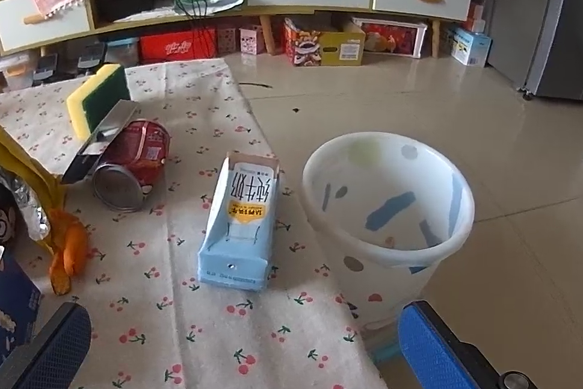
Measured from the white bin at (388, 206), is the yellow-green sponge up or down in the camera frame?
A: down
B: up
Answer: B
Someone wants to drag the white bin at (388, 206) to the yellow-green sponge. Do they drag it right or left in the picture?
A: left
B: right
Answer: A
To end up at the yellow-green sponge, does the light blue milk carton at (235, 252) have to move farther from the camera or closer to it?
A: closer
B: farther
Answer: B
